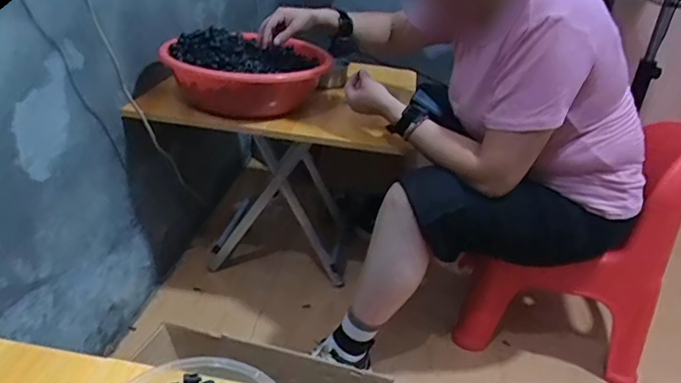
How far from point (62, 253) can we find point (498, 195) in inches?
30.04

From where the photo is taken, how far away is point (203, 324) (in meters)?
1.237

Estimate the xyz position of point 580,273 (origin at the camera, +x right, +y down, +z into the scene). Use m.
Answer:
(0.484, 0.165, 1.057)

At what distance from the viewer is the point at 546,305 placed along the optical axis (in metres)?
1.388

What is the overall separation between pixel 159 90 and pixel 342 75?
0.431 meters

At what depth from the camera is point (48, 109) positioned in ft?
2.684

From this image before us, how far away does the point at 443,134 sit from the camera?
899 mm

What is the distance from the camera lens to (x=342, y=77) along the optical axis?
50.23 inches

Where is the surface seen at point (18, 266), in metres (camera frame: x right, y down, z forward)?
(-0.490, 0.114, 0.799)

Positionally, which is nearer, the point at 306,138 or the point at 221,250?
the point at 306,138

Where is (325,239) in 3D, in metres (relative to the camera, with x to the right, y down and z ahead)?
(-0.041, 0.130, 1.443)

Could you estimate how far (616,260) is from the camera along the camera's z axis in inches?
40.85

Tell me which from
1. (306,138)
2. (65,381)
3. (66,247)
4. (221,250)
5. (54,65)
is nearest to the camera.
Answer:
(65,381)

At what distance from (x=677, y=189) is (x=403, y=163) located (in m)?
0.511

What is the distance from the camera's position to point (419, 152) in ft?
3.131

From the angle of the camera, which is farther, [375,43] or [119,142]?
[375,43]

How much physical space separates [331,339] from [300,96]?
0.497m

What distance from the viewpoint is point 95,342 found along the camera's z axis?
3.347ft

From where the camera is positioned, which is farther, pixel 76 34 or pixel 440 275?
pixel 440 275

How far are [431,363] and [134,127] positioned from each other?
850 millimetres

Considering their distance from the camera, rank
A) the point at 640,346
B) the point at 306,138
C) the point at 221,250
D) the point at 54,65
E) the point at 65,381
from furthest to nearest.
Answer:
the point at 221,250
the point at 640,346
the point at 306,138
the point at 54,65
the point at 65,381

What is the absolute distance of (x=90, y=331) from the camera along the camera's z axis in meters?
1.001

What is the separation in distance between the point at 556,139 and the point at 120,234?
2.884 feet
